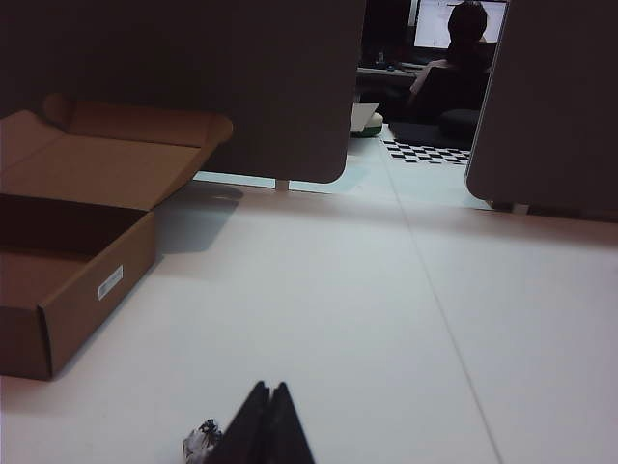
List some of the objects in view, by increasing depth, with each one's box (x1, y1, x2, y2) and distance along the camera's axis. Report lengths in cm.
- crumpled plastic wrapper: [183, 420, 222, 464], 26.6 cm
- open brown cardboard box: [0, 95, 233, 379], 50.5 cm
- dark gray partition panel: [0, 0, 364, 183], 64.8 cm
- dark gray partition panel: [466, 0, 618, 209], 68.0 cm
- black and white checkerboard: [383, 141, 469, 165], 106.9 cm
- computer monitor: [362, 0, 411, 46], 355.9 cm

